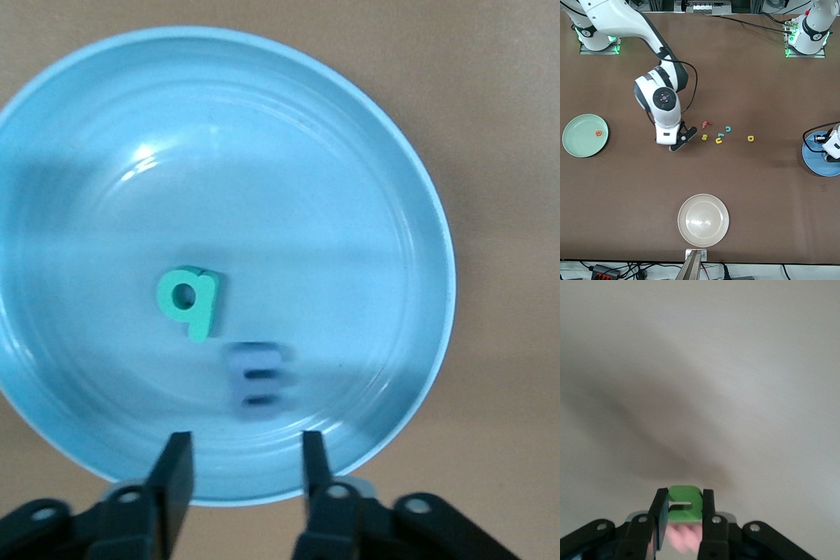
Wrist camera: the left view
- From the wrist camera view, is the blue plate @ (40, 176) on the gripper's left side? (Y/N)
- Y.
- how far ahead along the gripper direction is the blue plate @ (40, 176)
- Something like 2.3 centimeters.
